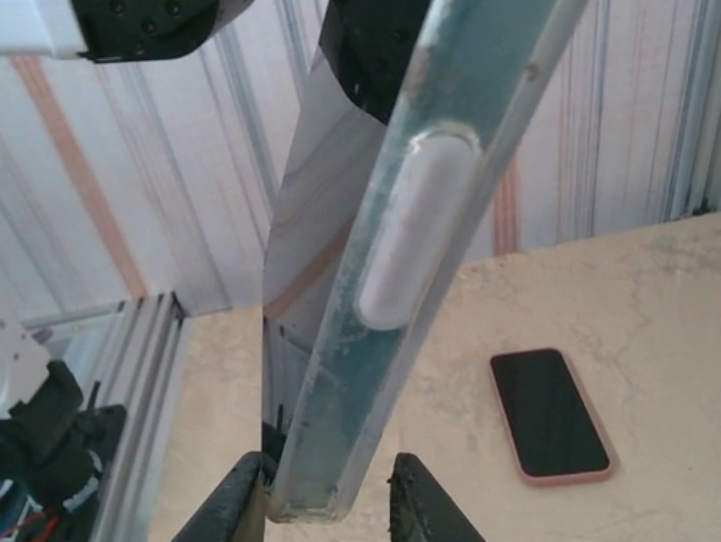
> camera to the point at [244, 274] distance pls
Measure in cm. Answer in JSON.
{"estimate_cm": 79.2}
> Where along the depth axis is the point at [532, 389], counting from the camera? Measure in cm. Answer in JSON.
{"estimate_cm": 53.1}
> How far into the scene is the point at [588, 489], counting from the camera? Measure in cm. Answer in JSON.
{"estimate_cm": 45.2}
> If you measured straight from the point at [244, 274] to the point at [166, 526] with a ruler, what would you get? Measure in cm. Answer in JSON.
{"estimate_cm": 38.1}
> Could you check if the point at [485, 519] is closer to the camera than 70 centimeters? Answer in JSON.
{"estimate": true}
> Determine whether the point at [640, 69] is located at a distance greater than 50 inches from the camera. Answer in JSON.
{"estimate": false}
